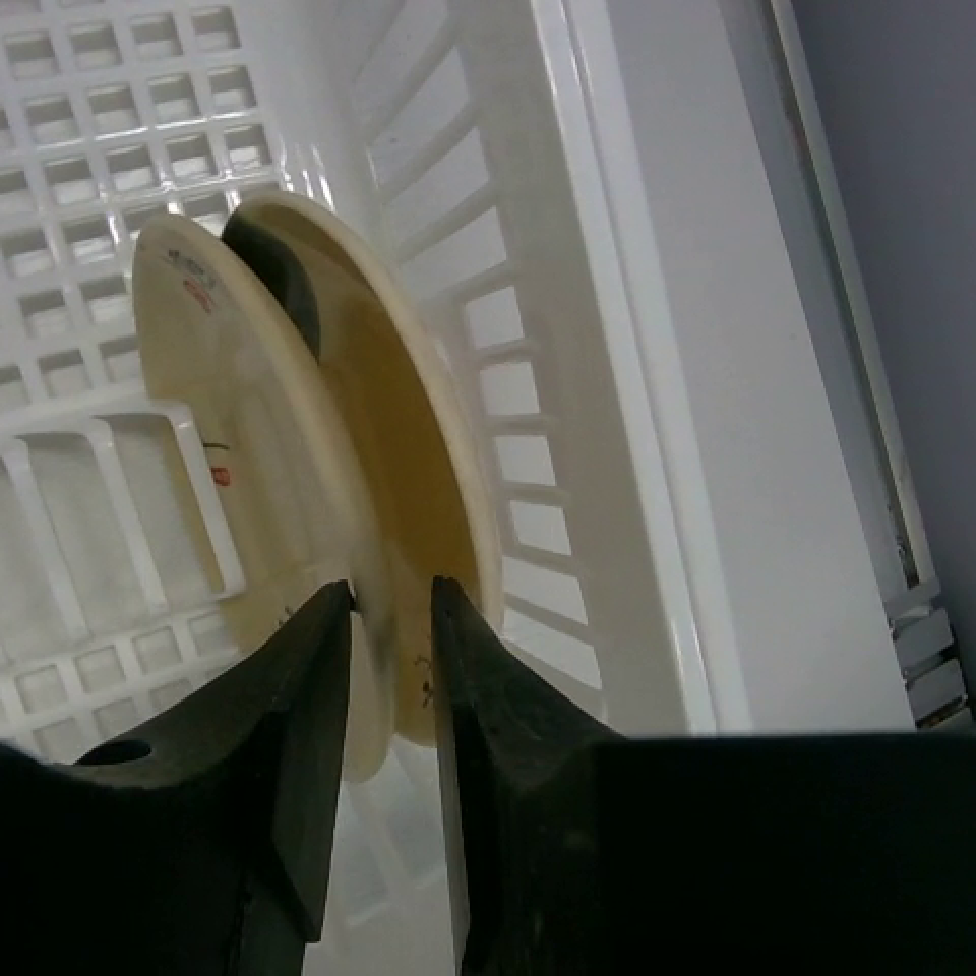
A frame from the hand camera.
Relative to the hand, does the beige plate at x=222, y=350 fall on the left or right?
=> left
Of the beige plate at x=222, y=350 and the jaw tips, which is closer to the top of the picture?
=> the beige plate at x=222, y=350
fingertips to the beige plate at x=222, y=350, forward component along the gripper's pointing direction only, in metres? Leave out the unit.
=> 0.064
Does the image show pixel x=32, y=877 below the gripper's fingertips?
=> yes
